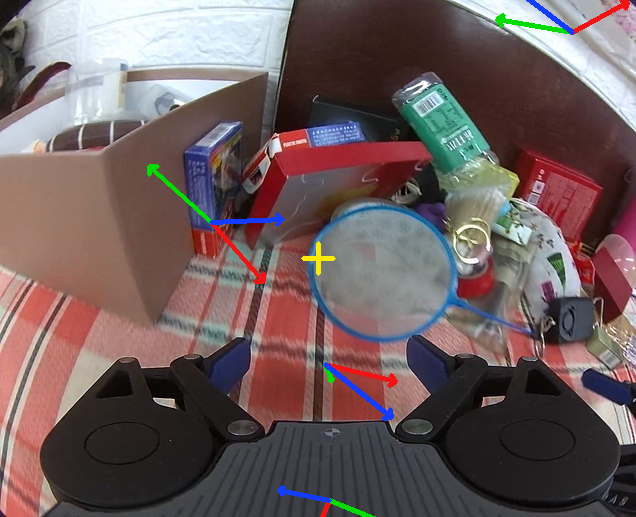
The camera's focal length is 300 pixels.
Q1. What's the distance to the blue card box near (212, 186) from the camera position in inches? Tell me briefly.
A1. Estimated at 6.9 inches.

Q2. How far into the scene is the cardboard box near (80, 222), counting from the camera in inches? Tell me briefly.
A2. Close to 4.3 inches.

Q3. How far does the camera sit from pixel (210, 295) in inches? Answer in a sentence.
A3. Pixel (210, 295) sits about 7.7 inches away.

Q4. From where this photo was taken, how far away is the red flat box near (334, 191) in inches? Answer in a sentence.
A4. Its depth is about 7.9 inches.

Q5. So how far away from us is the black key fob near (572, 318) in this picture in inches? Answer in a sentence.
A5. I'd estimate 8.6 inches.

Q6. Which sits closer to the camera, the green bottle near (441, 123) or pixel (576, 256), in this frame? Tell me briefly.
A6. The green bottle near (441, 123).

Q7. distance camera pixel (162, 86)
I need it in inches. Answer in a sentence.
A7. I'd say 10.8 inches.

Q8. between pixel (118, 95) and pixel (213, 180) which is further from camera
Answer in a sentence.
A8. Pixel (118, 95) is further away.

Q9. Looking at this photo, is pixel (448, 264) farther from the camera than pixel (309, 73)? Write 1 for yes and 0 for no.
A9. 0

